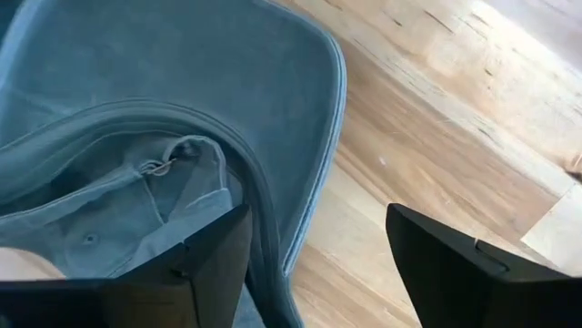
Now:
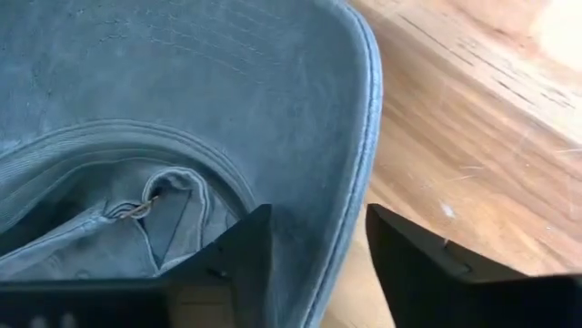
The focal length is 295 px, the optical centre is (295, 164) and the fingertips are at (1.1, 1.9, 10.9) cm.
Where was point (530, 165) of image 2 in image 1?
[426, 131]
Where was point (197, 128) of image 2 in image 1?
[212, 107]
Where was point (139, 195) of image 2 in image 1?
[159, 157]
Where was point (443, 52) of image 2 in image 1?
[378, 62]
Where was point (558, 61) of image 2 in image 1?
[437, 71]
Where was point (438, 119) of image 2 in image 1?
[375, 103]
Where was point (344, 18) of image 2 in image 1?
[322, 36]
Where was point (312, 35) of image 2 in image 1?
[298, 45]
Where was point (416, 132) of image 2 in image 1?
[362, 111]
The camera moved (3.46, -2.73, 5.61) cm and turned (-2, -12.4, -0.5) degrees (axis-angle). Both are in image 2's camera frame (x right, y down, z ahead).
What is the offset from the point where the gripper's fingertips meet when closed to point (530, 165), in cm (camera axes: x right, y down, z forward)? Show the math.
Same point in image 1: (426, 131)
Lens distortion: small
Corrected for the turn = (426, 131) rotated by (2, 12.4, 0.5) degrees = (513, 117)
Disparity in y = 117 − 165 = -48 px
Pixels from centre = 117 − 164 = -47 px
Depth = (focal length × move down − pixels from centre × move ahead) ÷ disparity = (295 × (-2.73) − (-47) × 5.61) ÷ (-48) = (-805.35 − (-263.67)) ÷ (-48) = -541.68 ÷ (-48) = 11.3 cm
Right of the camera = (x − centre x) × depth ÷ focal length = (530 − 295) × 11.3 ÷ 295 = 9.0 cm
Down from the camera = (y − centre y) × depth ÷ focal length = (165 − 164) × 11.3 ÷ 295 = 0.0 cm
From the fingertips = (right, down, depth) − fingertips = (9.0, 0.0, 11.3) − (1.1, 1.9, 10.9) = (7.9, -1.9, 0.4) cm
Would the fingertips close on that exact spot? no
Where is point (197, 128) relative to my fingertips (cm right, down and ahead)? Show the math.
Same point in image 1: (212, 107)
Lens distortion: small
Corrected for the turn = (212, 107) rotated by (2, 12.4, 0.5) degrees = (278, 98)
Disparity in x = 278 − 197 = 81 px
Pixels from centre = 278 − 295 = -17 px
Depth = (focal length × move right − pixels from centre × move ahead) ÷ disparity = (295 × 3.46 − (-17) × 5.61) ÷ 81 = (1020.7 − (-95.37)) ÷ 81 = 1116.07 ÷ 81 = 13.8 cm
Right of the camera = (x − centre x) × depth ÷ focal length = (197 − 295) × 13.8 ÷ 295 = -4.6 cm
Down from the camera = (y − centre y) × depth ÷ focal length = (128 − 164) × 13.8 ÷ 295 = -1.7 cm
From the fingertips = (right, down, depth) − fingertips = (-4.6, -1.7, 13.8) − (1.1, 1.9, 10.9) = (-5.7, -3.6, 2.9) cm
Would the fingertips close on that exact spot? no
